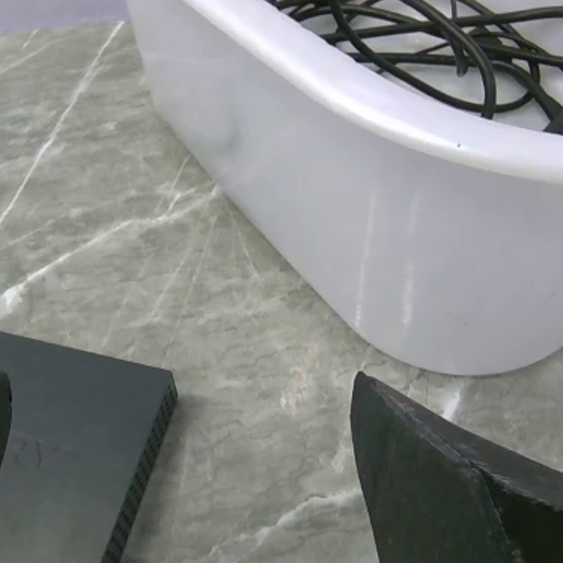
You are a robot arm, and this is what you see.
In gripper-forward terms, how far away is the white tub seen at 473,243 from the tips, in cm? 5.3 centimetres
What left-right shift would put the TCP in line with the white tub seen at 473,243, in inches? 3.5 inches to the right
